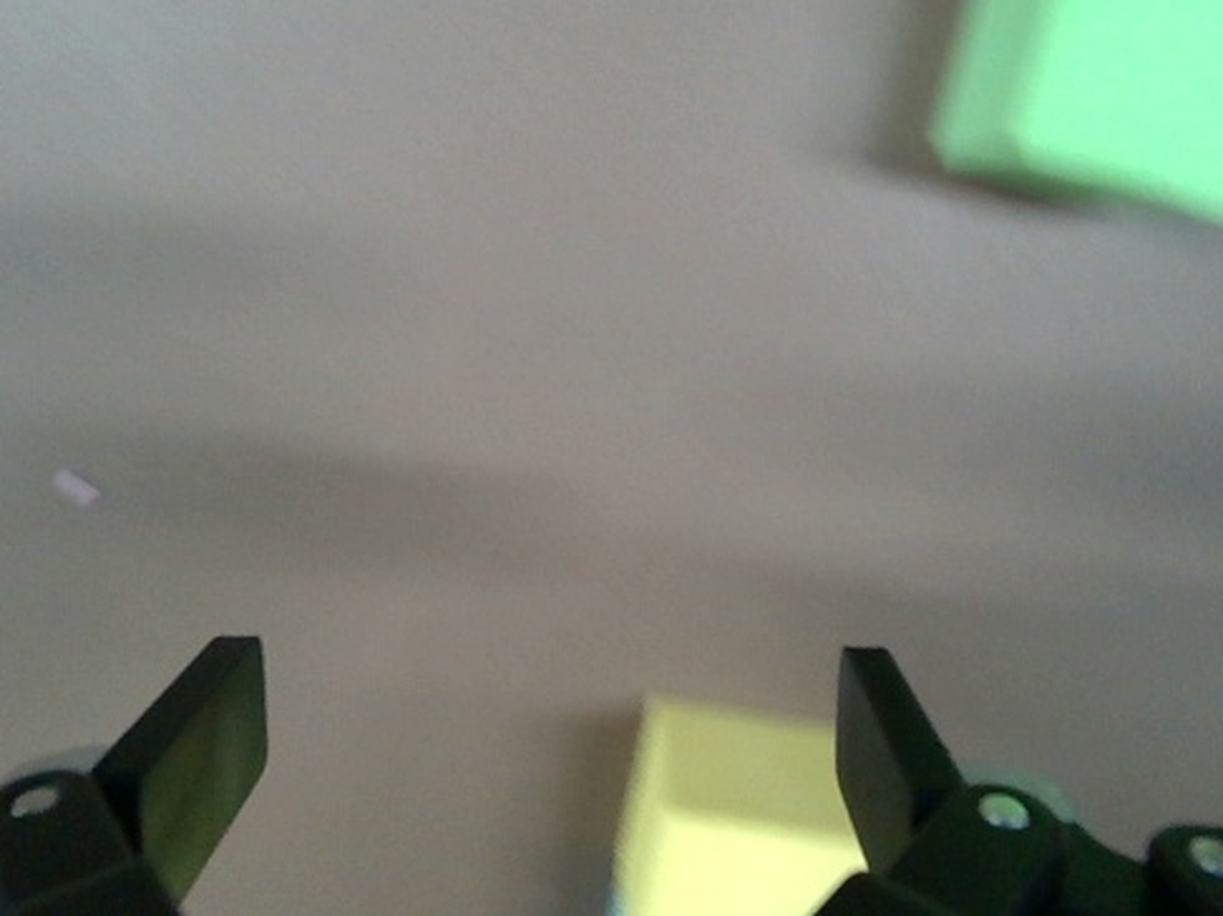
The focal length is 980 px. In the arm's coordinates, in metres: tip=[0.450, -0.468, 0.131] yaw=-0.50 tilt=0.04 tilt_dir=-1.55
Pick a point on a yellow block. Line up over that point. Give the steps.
Yellow block: pixel (738, 831)
Going straight down, the gripper lands at: (573, 476)
Gap right in the picture ≈ 0.042 m
Gap up in the picture ≈ -0.079 m
Picture right, in the arm's axes = (cos(yaw), sin(yaw)) = (cos(-0.50), sin(-0.50)) = (0.878, -0.479)
Picture up, in the arm's axes = (-sin(yaw), cos(yaw)) = (0.479, 0.878)
Move = gap right · picture right + gap up · picture up = 0.042 · (0.878, -0.479) + (-0.079) · (0.479, 0.878) = (-0.001, -0.089) m
New position = tip + move = (0.450, -0.468) + (-0.001, -0.089) = (0.449, -0.557) m
Length of the move = √((-0.001)² + (-0.089)²) = 0.089 m
Lined up before moving (within 0.02 m)? 0.089 ≥ 0.02, so no
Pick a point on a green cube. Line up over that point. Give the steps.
Green cube: pixel (1128, 44)
Going straight down, the gripper lands at: (573, 476)
Gap right in the picture ≈ 0.134 m
Gap up in the picture ≈ 0.117 m
Picture right, in the arm's axes = (cos(yaw), sin(yaw)) = (cos(-0.50), sin(-0.50)) = (0.878, -0.479)
Picture up, in the arm's axes = (-sin(yaw), cos(yaw)) = (0.479, 0.878)
Move = gap right · picture right + gap up · picture up = 0.134 · (0.878, -0.479) + 0.117 · (0.479, 0.878) = (0.174, 0.039) m
New position = tip + move = (0.450, -0.468) + (0.174, 0.039) = (0.624, -0.429) m
Length of the move = √(0.174² + 0.039²) = 0.178 m
Lined up before moving (within 0.02 m)? 0.178 ≥ 0.02, so no
